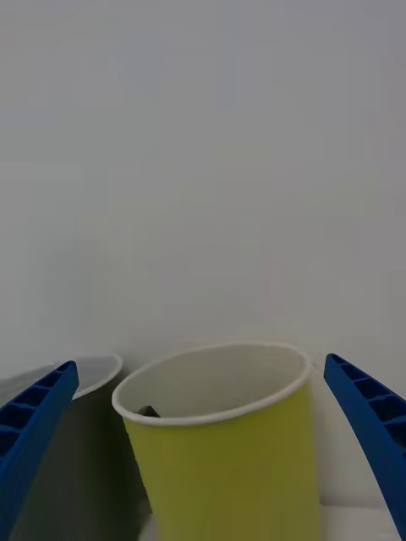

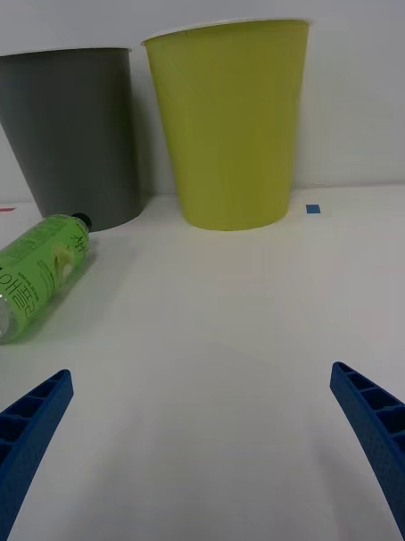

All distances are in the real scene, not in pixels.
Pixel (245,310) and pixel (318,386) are 3.9 inches apart.
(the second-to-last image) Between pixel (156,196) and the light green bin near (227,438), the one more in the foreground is the light green bin near (227,438).
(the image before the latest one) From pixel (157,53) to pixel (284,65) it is 6.3 inches.
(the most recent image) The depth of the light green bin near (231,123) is 15.6 inches.
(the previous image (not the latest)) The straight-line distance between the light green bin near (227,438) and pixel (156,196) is 12.1 inches.
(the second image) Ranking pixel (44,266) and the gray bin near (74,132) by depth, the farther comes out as the gray bin near (74,132).
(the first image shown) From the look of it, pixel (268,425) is 10.6 inches from the camera.
